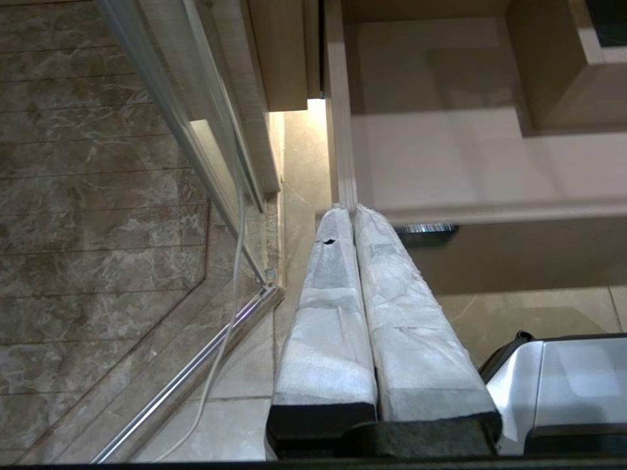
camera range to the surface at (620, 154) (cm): 52.7
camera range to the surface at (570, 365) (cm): 45.8
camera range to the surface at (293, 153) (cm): 83.1
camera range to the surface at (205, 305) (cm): 68.6
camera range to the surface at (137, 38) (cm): 23.0
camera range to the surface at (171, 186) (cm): 77.8
